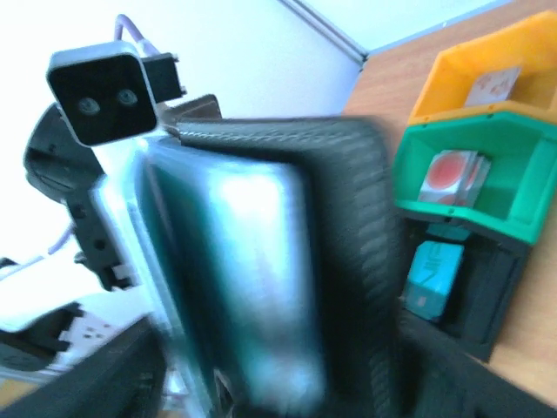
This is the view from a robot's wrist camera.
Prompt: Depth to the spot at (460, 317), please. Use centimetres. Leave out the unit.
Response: 37.1

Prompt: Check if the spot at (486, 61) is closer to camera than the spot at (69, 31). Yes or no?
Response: Yes.

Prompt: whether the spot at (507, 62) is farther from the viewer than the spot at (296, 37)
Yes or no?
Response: No.

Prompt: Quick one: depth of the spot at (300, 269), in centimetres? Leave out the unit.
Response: 6.2

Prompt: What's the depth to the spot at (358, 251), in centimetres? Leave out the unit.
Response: 5.6

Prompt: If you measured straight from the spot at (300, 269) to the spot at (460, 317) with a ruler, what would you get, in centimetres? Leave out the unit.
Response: 38.4

